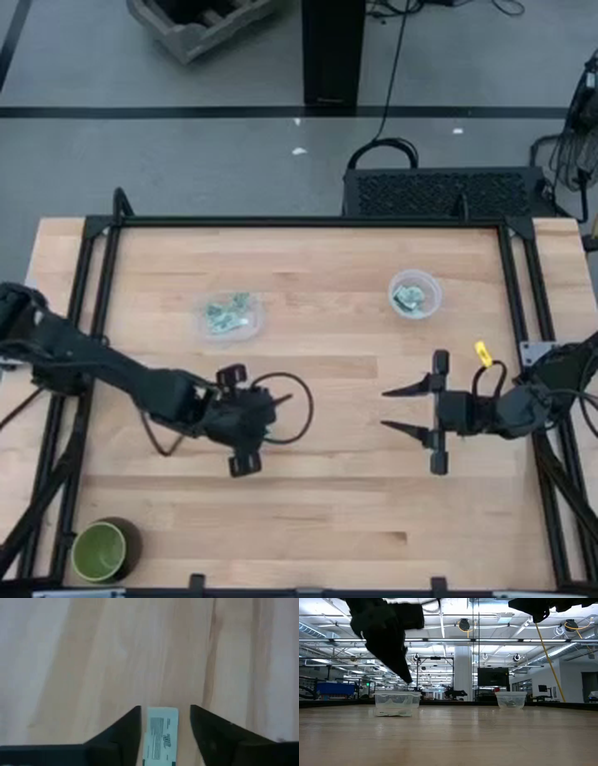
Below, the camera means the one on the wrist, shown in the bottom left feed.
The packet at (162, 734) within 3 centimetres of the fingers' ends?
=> nope
